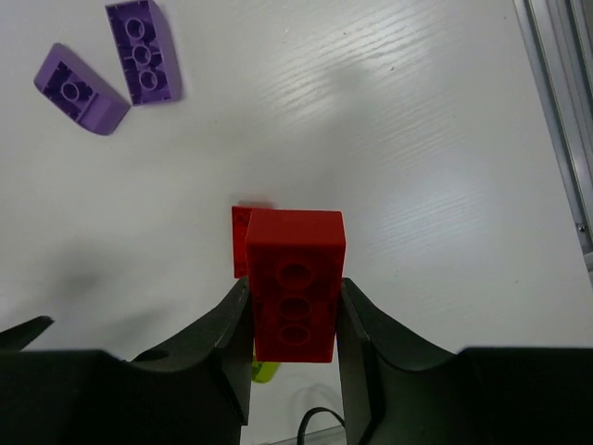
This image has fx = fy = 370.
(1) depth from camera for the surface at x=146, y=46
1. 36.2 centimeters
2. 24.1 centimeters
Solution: 2
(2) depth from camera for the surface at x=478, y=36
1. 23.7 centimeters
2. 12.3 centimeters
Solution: 1
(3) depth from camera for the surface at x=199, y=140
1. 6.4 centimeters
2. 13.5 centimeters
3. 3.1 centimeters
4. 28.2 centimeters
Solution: 4
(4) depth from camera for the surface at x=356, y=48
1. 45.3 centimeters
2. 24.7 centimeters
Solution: 2
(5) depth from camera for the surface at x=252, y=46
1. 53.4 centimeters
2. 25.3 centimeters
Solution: 2
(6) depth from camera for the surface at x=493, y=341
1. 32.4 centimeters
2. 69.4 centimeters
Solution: 1
